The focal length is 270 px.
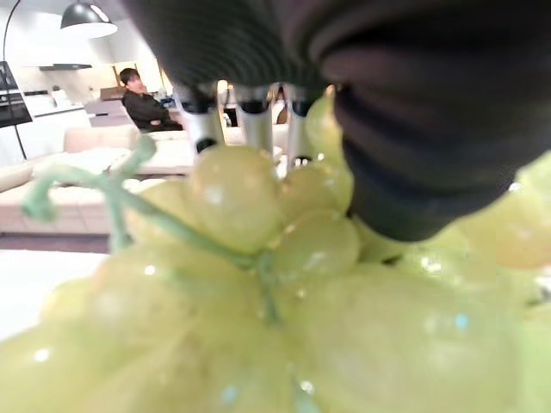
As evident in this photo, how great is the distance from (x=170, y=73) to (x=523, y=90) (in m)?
0.08

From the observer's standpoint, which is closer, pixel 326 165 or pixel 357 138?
pixel 357 138

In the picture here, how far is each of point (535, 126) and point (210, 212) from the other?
64mm

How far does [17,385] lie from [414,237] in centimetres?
11.1

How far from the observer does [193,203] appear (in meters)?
0.07

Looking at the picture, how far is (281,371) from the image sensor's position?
0.201ft

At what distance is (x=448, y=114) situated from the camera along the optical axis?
4.5cm

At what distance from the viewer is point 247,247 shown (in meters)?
0.07

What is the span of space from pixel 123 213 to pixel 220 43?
0.181ft

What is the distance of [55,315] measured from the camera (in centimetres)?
8.0

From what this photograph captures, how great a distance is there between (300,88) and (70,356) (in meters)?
0.10

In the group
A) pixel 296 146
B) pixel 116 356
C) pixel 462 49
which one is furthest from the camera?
pixel 296 146

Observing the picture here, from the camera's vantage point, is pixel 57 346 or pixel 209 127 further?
pixel 209 127

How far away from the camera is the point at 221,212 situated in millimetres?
67

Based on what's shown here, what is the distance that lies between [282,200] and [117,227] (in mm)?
54

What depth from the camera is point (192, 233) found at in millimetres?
72

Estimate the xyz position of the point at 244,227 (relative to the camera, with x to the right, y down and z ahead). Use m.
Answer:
(-0.009, 0.001, 0.068)

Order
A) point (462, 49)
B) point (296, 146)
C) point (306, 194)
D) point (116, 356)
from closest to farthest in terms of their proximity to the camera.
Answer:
point (462, 49) < point (116, 356) < point (306, 194) < point (296, 146)

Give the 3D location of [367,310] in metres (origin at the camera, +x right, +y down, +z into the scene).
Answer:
(0.021, 0.021, 0.066)

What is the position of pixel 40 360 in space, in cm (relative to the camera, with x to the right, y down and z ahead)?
(-6.5, 3.8, 7.3)

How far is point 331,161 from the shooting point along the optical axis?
95mm

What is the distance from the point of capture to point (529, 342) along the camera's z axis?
0.243 feet

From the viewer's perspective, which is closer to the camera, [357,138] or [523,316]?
[357,138]
